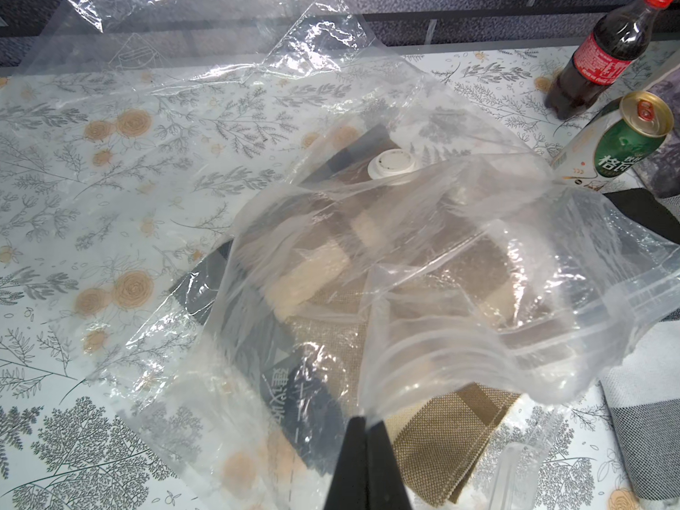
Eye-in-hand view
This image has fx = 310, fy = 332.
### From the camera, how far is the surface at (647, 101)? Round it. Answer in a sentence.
The surface at (647, 101) sits about 30 cm away.

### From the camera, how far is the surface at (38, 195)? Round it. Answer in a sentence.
The surface at (38, 195) sits about 38 cm away.

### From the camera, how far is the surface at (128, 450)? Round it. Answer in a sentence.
The surface at (128, 450) sits about 30 cm away.

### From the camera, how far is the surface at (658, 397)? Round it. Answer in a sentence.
The surface at (658, 397) sits about 30 cm away.

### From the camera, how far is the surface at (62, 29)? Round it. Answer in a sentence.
The surface at (62, 29) sits about 40 cm away.

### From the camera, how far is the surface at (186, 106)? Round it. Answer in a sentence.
The surface at (186, 106) sits about 42 cm away.

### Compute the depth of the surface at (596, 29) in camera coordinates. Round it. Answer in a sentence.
It's roughly 35 cm from the lens.

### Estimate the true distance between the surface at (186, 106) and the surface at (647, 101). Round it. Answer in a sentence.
I get 54 cm.

